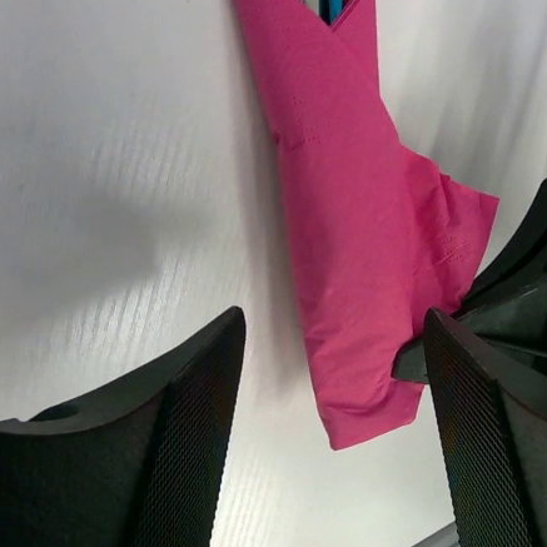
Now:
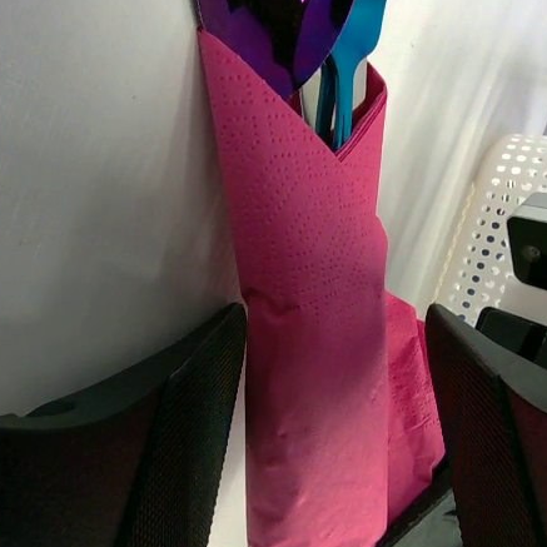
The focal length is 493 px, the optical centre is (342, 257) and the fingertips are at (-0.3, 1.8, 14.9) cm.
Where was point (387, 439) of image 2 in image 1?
[414, 268]
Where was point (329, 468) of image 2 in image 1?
[347, 268]
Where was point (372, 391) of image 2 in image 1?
[379, 216]
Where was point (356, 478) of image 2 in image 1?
[373, 282]
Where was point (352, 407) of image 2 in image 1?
[360, 224]
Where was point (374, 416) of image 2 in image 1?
[385, 235]
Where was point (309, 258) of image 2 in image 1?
[310, 106]
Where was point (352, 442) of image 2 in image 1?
[365, 253]
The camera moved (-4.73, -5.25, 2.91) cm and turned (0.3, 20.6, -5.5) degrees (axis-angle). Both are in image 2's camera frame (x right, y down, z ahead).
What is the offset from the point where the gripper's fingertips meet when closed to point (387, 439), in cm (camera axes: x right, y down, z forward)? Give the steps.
Match in image 1: (414, 268)
Lens distortion: small
Corrected for the turn = (414, 268) rotated by (-0.3, -20.6, 5.5) degrees = (233, 269)
Disparity in y = 269 - 439 = -170 px
Pixels from centre = 269 - 257 = 12 px
Depth = (focal length × move down - pixels from centre × move ahead) / disparity = (493 × (-5.25) - 12 × 2.91) / (-170) = (-2588.25 - 34.92) / (-170) = -2623.17 / (-170) = 15.4 cm
Right of the camera = (x - centre x) × depth / focal length = (387 - 342) × 15.4 / 493 = 1.4 cm
Down from the camera = (y - centre y) × depth / focal length = (439 - 257) × 15.4 / 493 = 5.7 cm
Offset = (right, down, depth) - fingertips = (1.4, 5.7, 15.4) - (-0.3, 1.8, 14.9) = (1.7, 3.9, 0.5) cm
Is that point where the fingertips would close? no
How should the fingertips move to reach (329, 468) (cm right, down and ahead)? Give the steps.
Match in image 1: (347, 268)
Lens distortion: small
Corrected for the turn = (347, 268) rotated by (-0.3, -20.6, 5.5) degrees = (161, 263)
Disparity in y = 263 - 468 = -205 px
Pixels from centre = 263 - 257 = 6 px
Depth = (focal length × move down - pixels from centre × move ahead) / disparity = (493 × (-5.25) - 6 × 2.91) / (-205) = (-2588.25 - 17.46) / (-205) = -2605.71 / (-205) = 12.7 cm
Right of the camera = (x - centre x) × depth / focal length = (329 - 342) × 12.7 / 493 = -0.3 cm
Down from the camera = (y - centre y) × depth / focal length = (468 - 257) × 12.7 / 493 = 5.4 cm
Offset = (right, down, depth) - fingertips = (-0.3, 5.4, 12.7) - (-0.3, 1.8, 14.9) = (0.0, 3.6, -2.2) cm
Is that point where the fingertips would close? maybe
